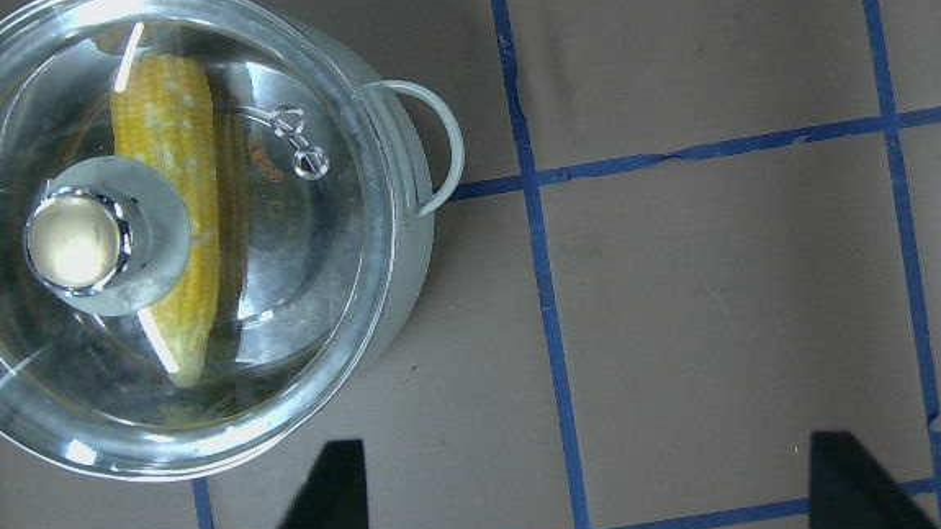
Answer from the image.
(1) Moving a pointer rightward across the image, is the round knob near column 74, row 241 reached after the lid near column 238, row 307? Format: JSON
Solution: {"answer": "no"}
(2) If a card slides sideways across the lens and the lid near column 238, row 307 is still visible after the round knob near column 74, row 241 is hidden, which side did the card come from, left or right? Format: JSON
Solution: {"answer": "left"}
